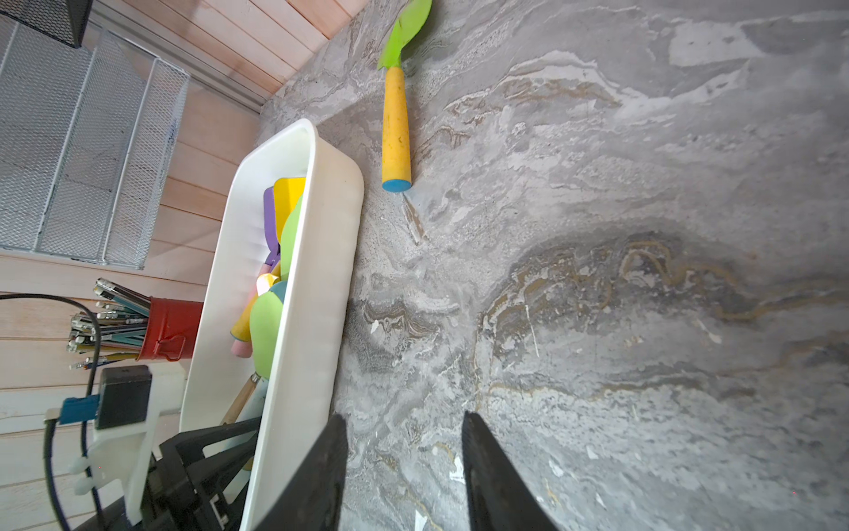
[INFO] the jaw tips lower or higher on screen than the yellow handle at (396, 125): lower
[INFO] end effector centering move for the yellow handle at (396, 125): 1.1 centimeters left, 7.3 centimeters up
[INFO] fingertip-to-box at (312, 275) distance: 17.2 centimeters
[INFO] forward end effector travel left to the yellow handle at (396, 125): 20.8 centimeters
